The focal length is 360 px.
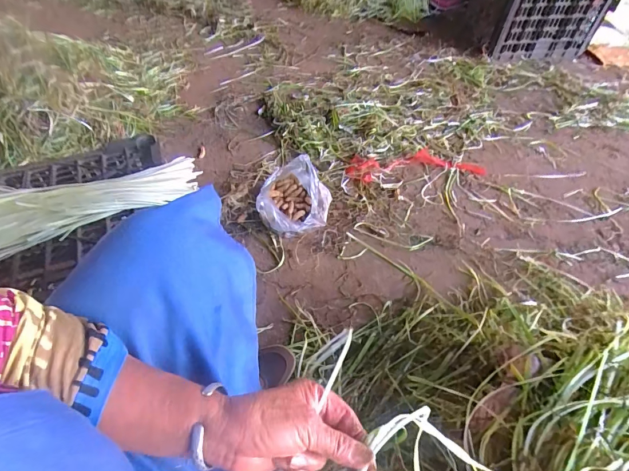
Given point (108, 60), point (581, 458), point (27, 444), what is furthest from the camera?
point (108, 60)

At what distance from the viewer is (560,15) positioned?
1773mm

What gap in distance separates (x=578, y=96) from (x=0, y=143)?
6.803ft

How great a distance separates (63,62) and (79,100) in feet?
0.50

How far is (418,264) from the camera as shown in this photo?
3.033ft

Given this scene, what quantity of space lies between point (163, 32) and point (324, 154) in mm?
1284

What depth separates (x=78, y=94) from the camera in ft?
3.66

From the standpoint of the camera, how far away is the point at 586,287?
0.87 metres

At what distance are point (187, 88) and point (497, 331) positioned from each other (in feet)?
4.46

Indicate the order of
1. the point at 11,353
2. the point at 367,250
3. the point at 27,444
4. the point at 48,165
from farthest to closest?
the point at 367,250 > the point at 48,165 > the point at 11,353 > the point at 27,444

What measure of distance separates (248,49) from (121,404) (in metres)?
1.73

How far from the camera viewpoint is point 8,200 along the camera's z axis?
55.1cm

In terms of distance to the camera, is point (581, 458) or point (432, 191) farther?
point (432, 191)

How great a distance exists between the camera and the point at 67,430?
21.5 cm

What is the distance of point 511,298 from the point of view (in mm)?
812

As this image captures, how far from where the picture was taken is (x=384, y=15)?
2.20m

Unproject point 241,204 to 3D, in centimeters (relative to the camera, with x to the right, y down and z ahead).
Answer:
(-20.8, -8.7, 100.6)

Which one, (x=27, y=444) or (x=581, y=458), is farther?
(x=581, y=458)

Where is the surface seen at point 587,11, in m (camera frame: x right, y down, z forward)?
(1.273, -1.049, 1.754)

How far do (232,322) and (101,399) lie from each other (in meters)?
0.16

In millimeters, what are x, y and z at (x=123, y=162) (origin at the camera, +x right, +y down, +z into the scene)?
(-382, -145, 703)

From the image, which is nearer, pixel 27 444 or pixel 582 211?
pixel 27 444

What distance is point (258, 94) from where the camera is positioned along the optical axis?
1351mm
